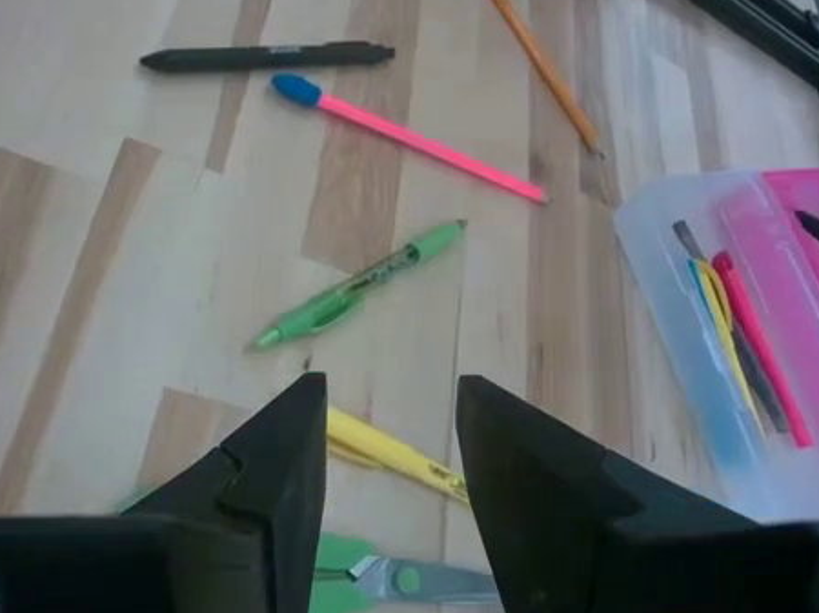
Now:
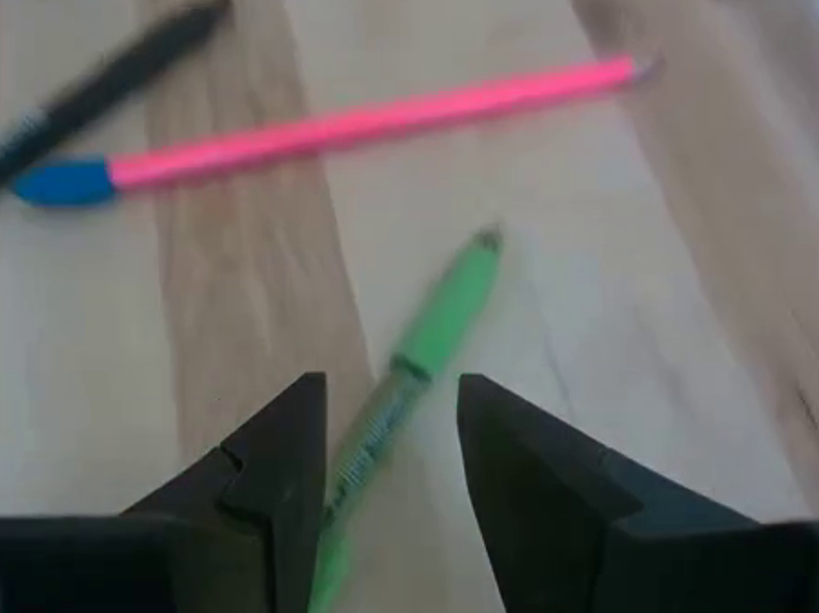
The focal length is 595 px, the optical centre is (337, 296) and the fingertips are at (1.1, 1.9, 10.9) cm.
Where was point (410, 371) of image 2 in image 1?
[409, 251]
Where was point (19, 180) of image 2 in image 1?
[277, 73]
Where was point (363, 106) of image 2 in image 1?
[429, 139]
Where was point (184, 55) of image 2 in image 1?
[361, 65]
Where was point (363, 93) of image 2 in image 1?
[431, 134]
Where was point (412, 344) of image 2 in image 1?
[416, 242]
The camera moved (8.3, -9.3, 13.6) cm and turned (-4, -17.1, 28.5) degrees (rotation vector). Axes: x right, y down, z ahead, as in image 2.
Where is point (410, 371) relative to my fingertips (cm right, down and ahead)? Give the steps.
Match in image 1: (409, 251)
Lens distortion: small
Without the rotation = (409, 251) rotated by (4, 17.1, -28.5) degrees = (551, 128)
Disparity in y = 128 - 371 = -243 px
Pixels from centre = 128 - 296 = -168 px
Depth = (focal length * move down - pixels from centre * move ahead) / disparity = (595 * (-9.3) - (-168) * 13.6) / (-243) = (-5533.5 - (-2284.8)) / (-243) = -3248.7 / (-243) = 13.4 cm
Right of the camera = (x - centre x) * depth / focal length = (410 - 337) * 13.4 / 595 = 1.6 cm
Down from the camera = (y - centre y) * depth / focal length = (371 - 296) * 13.4 / 595 = 1.7 cm
From the fingertips = (right, down, depth) - fingertips = (1.6, 1.7, 13.4) - (1.1, 1.9, 10.9) = (0.5, -0.2, 2.5) cm
Would the fingertips close on that exact spot? no
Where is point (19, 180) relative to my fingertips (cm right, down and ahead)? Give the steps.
Match in image 1: (277, 73)
Lens distortion: small
Without the rotation = (277, 73) rotated by (4, 17.1, -28.5) degrees = (337, 42)
Disparity in x = 337 - 19 = 318 px
Pixels from centre = 337 - 337 = 0 px
Depth = (focal length * move right - pixels from centre * move ahead) / disparity = (595 * 8.3 - 0 * 13.6) / 318 = (4938.5 - 0) / 318 = 4938.5 / 318 = 15.5 cm
Right of the camera = (x - centre x) * depth / focal length = (19 - 337) * 15.5 / 595 = -8.3 cm
Down from the camera = (y - centre y) * depth / focal length = (180 - 296) * 15.5 / 595 = -3.0 cm
From the fingertips = (right, down, depth) - fingertips = (-8.3, -3.0, 15.5) - (1.1, 1.9, 10.9) = (-9.4, -4.9, 4.6) cm
Would the fingertips close on that exact spot? no
